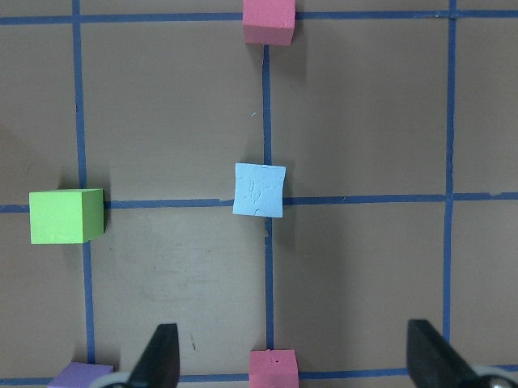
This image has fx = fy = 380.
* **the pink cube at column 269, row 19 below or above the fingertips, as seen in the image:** above
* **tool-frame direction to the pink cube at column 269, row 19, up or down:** up
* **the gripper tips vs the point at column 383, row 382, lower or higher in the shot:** higher
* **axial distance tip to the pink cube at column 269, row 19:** 30 centimetres
